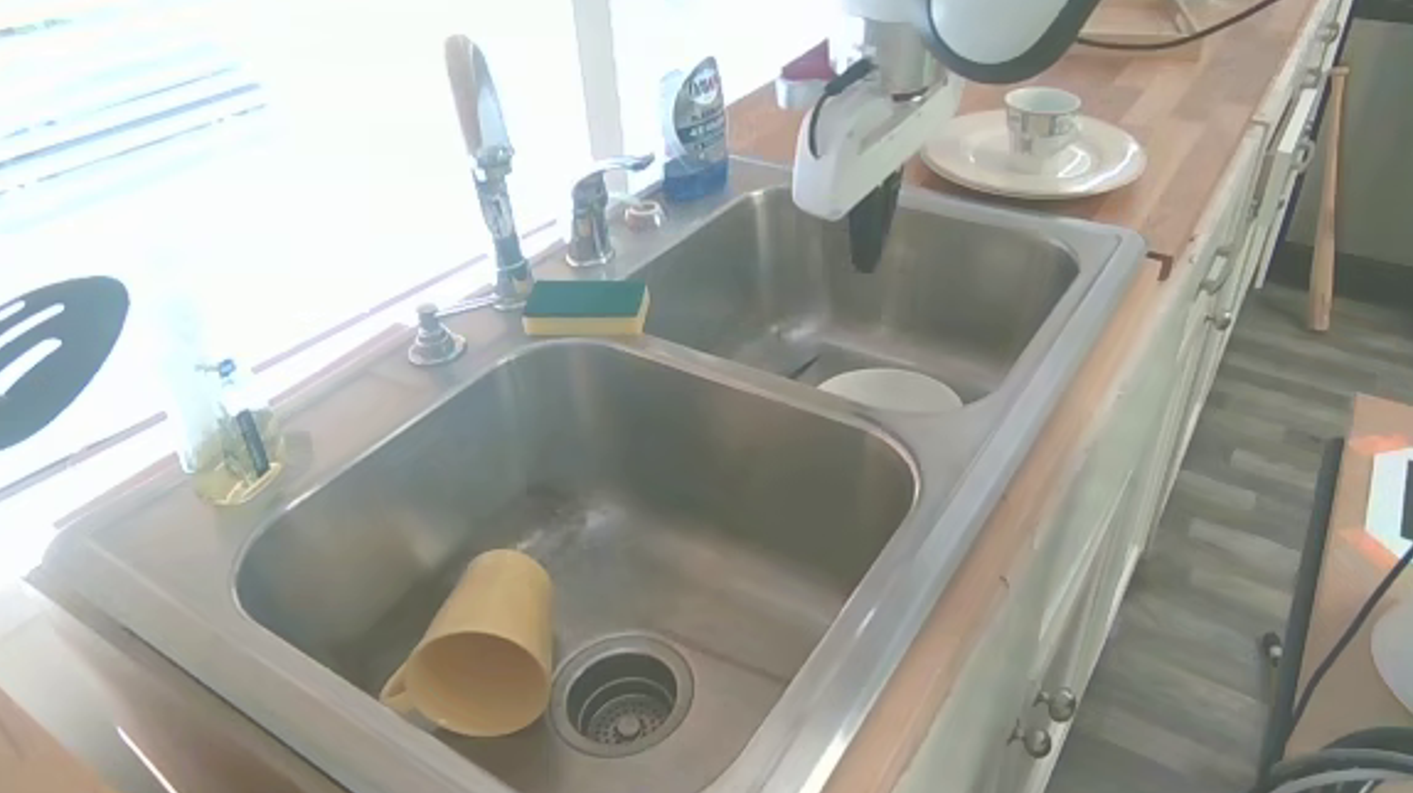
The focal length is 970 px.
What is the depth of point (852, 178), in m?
0.676
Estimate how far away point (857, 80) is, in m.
0.653
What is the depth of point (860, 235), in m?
0.778
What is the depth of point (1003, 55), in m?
0.528
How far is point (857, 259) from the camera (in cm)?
80.1
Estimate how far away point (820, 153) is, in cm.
65.0
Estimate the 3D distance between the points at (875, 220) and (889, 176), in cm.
3.6
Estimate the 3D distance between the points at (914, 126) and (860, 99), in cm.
8.9
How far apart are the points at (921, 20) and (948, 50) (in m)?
0.023
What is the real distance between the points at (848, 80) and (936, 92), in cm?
12.9
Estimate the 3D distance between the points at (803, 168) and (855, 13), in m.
0.106
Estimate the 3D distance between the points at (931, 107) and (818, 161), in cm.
14.5
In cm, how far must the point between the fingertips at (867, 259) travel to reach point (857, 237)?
3.1
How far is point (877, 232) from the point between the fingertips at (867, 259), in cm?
4.0
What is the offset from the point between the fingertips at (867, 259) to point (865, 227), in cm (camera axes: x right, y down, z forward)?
-0.6, -2.2, -3.8
